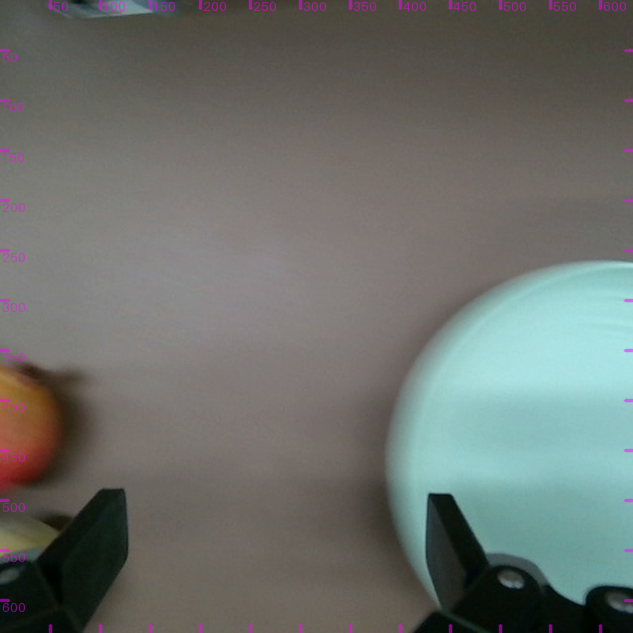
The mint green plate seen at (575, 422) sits 20.3 centimetres from the gripper's fingertips.
